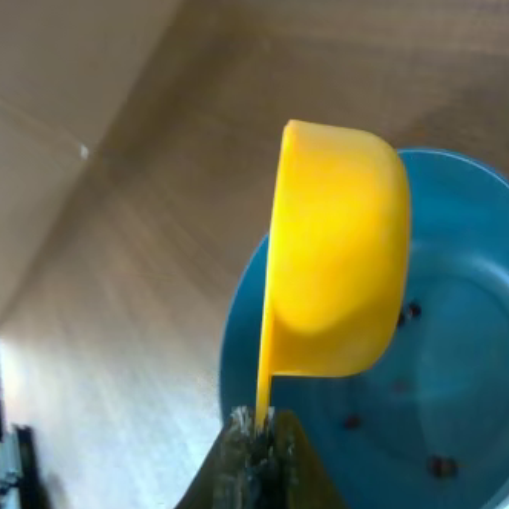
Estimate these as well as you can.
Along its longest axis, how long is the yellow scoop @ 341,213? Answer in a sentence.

Measured along its longest side, the yellow scoop @ 341,213 is about 5.5 cm.

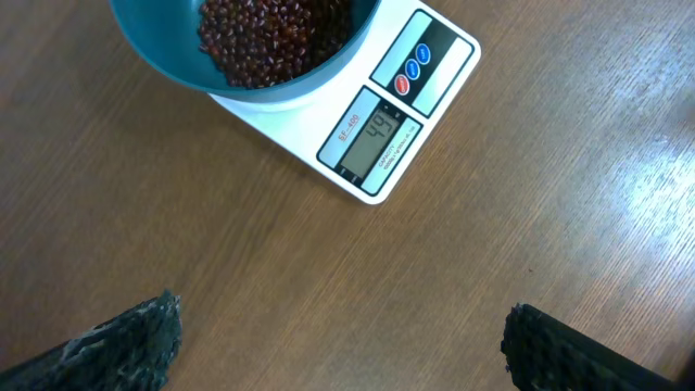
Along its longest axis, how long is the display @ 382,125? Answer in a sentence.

Measured along its longest side, the display @ 382,125 is about 5.1 cm.

